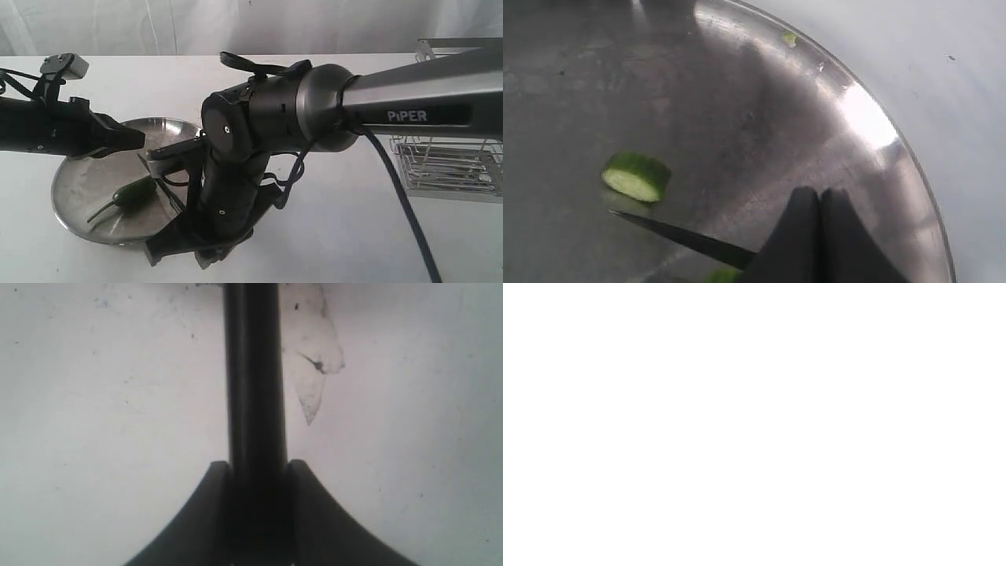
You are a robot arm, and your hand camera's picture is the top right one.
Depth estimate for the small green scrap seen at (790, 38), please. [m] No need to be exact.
0.27 meters.
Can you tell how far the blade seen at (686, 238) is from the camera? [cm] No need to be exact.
21 centimeters.
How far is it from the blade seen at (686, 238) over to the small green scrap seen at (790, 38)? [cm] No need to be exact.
12 centimeters.
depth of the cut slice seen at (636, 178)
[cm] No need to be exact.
19 centimeters.
